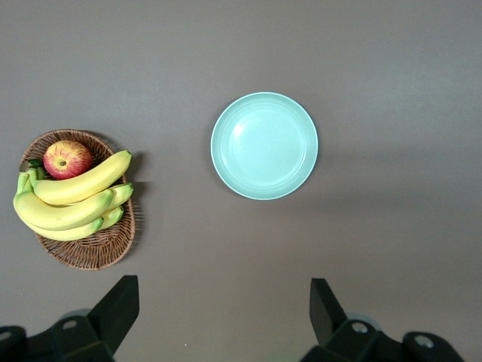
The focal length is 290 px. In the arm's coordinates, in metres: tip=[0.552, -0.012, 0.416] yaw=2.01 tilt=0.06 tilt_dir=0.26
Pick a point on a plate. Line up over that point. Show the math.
Plate: pixel (263, 139)
Spot straight below the gripper: (240, 185)
Gap right in the image ≈ 0.046 m
Gap up in the image ≈ 0.088 m
Image right, in the arm's axes = (cos(yaw), sin(yaw)) = (cos(2.01), sin(2.01)) = (-0.425, 0.905)
Image up, in the arm's axes = (-sin(yaw), cos(yaw)) = (-0.905, -0.425)
Move = gap right · image right + gap up · image up = 0.046 · (-0.425, 0.905) + 0.088 · (-0.905, -0.425) = (-0.099, 0.004) m
Goal = tip + move = (0.552, -0.012) + (-0.099, 0.004) = (0.453, -0.008) m
Distance to move = √((-0.099)² + 0.004²) = 0.099 m
Lined up before moving (within 0.02 m)? 0.099 ≥ 0.02, so no
